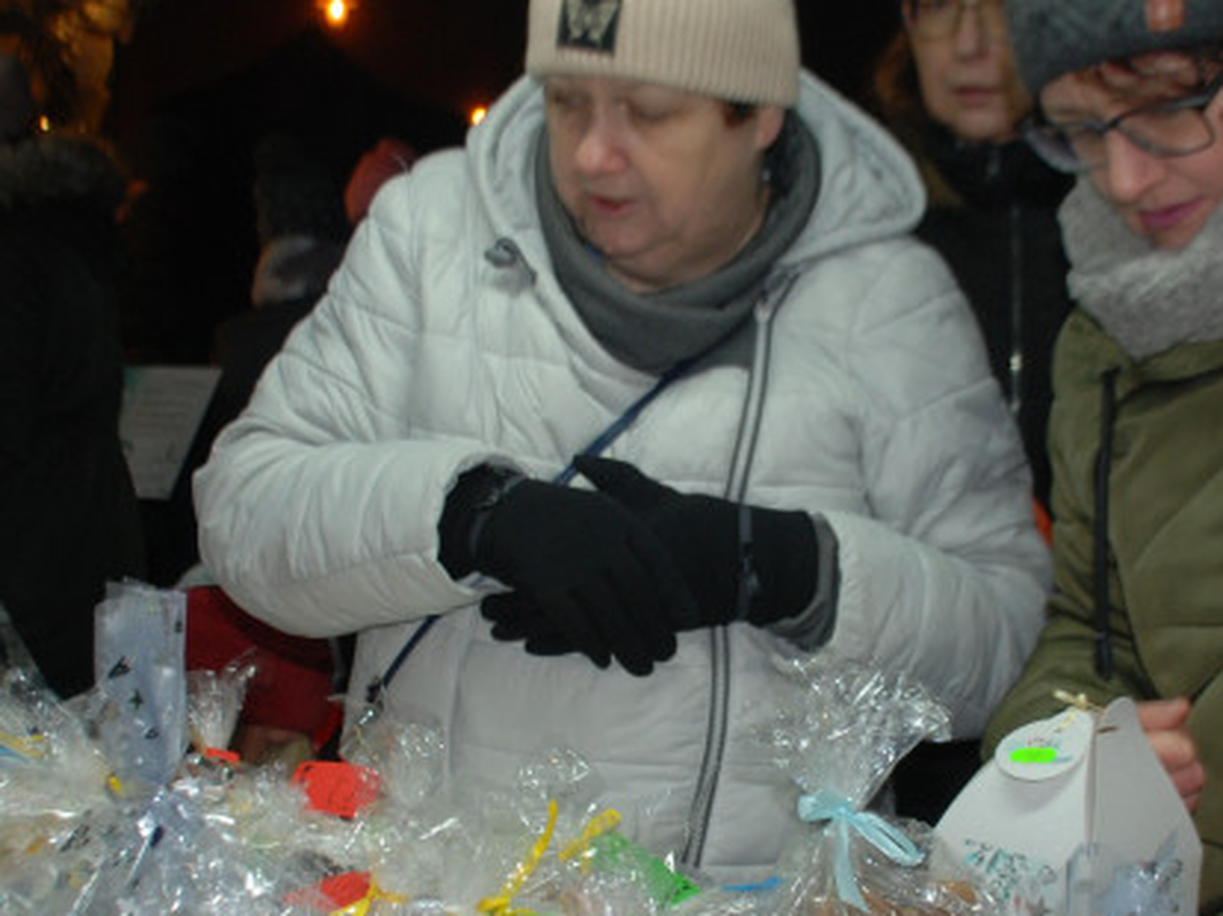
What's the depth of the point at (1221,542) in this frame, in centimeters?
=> Approx. 138.1 centimeters
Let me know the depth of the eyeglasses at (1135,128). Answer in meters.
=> Approx. 1.337 meters
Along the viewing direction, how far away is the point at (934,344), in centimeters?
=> Approx. 160.4 centimeters
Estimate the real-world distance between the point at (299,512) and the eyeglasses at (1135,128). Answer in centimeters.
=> Approx. 67.0 centimeters
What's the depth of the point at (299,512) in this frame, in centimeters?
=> Approx. 152.3 centimeters
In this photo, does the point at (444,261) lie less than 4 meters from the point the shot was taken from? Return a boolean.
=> True
